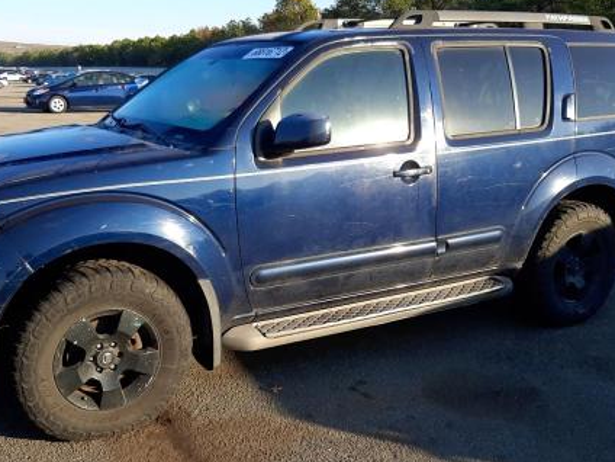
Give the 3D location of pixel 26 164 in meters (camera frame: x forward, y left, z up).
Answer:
(3.38, 1.30, 0.31)

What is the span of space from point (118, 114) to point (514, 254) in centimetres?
256

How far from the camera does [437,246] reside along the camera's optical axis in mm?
4219

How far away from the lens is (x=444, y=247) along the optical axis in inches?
168

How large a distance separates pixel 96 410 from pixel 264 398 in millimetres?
911

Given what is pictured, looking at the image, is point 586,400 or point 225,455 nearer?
point 225,455

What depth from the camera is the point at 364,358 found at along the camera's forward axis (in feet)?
14.4

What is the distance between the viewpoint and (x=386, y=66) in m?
4.08

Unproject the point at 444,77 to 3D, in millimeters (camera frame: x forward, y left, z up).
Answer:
(4265, -767, 860)

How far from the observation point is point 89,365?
3.30 metres

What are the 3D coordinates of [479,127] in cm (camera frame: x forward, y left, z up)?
(437, -98, 60)

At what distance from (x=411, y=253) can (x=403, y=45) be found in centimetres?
114

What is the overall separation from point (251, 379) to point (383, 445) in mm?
935

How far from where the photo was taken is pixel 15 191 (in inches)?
123

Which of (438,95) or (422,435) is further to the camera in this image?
(438,95)

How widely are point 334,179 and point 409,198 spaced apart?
495 mm

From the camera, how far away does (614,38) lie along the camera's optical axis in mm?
5127

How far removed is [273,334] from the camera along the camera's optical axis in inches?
146

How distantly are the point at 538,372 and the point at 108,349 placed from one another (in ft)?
7.91

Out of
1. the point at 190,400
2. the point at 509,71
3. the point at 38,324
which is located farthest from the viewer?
the point at 509,71

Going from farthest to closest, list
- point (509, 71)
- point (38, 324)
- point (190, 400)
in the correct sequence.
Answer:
1. point (509, 71)
2. point (190, 400)
3. point (38, 324)

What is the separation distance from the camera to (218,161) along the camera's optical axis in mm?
3503

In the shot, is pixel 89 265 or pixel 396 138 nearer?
pixel 89 265
